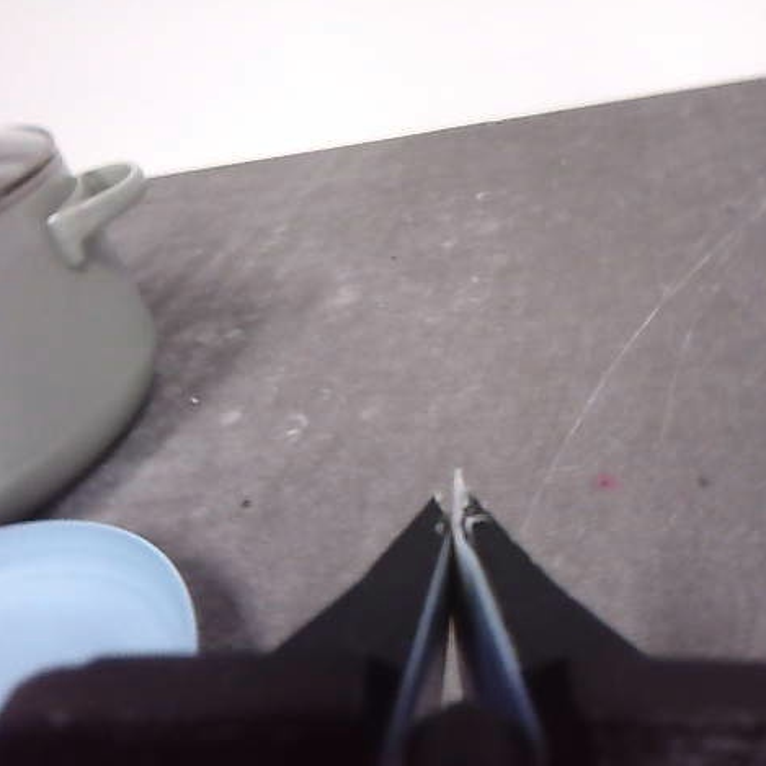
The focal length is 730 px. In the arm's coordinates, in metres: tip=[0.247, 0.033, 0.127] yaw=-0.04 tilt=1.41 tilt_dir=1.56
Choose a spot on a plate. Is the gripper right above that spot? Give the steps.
Plate: pixel (22, 598)
Going straight down, the gripper lands: below the picture
Error right in the picture ≈ -0.195 m
Error up in the picture ≈ 0.107 m
Picture right, in the arm's axes = (cos(yaw), sin(yaw)) = (cos(-0.04), sin(-0.04)) = (0.999, -0.040)
Picture up, in the arm's axes = (-sin(yaw), cos(yaw)) = (0.040, 0.999)
Move = error right · picture right + error up · picture up = -0.195 · (0.999, -0.040) + 0.107 · (0.040, 0.999) = (-0.191, 0.115) m
New position = tip + move = (0.247, 0.033) + (-0.191, 0.115) = (0.056, 0.148) m
Distance to move = √((-0.191)² + 0.115²) = 0.223 m
Lined up (within 0.02 m)? 0.223 ≥ 0.02, so no
